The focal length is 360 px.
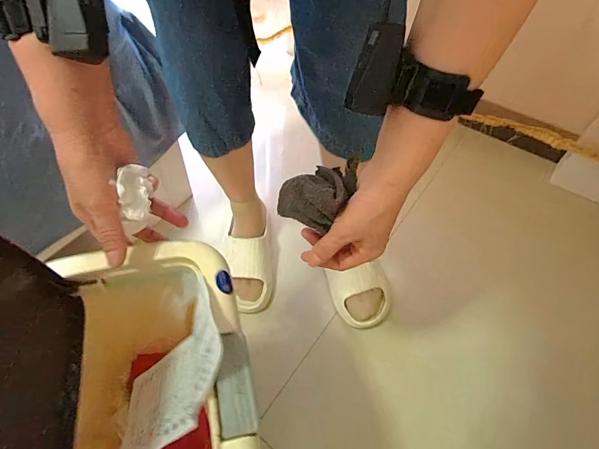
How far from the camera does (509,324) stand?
858 millimetres

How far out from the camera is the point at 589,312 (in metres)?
0.802

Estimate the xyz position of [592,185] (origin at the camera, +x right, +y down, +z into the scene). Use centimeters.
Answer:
(65.9, -9.1, 85.7)

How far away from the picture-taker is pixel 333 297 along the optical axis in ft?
2.230

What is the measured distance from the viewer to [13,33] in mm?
239

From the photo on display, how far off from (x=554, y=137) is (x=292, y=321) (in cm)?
71.6

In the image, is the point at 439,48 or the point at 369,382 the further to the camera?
the point at 369,382

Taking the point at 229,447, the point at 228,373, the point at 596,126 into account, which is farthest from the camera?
the point at 596,126

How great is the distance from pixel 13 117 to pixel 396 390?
0.699m

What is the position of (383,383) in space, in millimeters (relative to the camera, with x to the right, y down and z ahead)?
(139, 266, 625)

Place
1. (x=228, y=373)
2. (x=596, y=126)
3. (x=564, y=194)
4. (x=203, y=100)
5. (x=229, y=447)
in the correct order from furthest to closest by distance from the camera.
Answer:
(x=564, y=194) → (x=596, y=126) → (x=203, y=100) → (x=228, y=373) → (x=229, y=447)

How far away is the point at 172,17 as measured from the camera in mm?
383

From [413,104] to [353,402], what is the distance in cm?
50.3

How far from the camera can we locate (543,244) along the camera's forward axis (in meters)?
0.902

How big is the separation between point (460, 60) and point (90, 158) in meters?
0.294

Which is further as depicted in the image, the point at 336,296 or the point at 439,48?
the point at 336,296

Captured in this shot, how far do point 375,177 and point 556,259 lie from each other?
754mm

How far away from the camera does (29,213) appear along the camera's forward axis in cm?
49.7

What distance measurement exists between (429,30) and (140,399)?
0.405m

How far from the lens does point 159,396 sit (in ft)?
1.056

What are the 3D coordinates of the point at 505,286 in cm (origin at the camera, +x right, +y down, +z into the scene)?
(49.5, 14.8, 91.4)

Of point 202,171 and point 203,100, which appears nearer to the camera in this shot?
point 203,100

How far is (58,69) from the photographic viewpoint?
0.804ft
